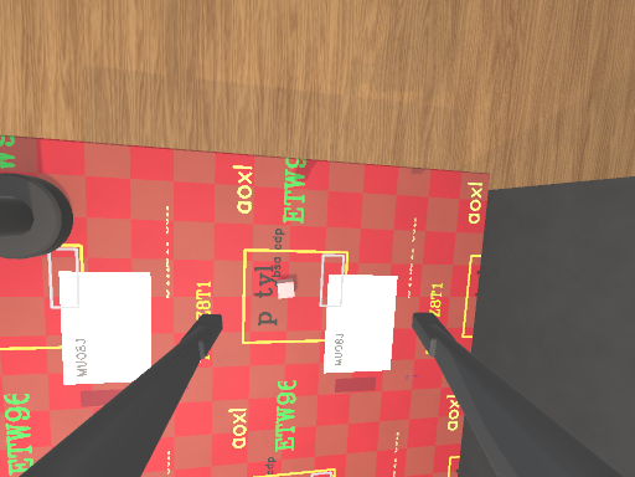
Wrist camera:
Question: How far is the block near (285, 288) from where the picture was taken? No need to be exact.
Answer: Approximately 334 mm

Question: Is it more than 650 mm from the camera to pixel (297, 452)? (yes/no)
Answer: No

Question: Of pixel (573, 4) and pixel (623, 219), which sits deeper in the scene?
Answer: Pixel (573, 4)

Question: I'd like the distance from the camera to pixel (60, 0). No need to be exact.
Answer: Approximately 888 mm

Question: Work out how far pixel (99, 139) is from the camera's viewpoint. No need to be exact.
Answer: Approximately 945 mm

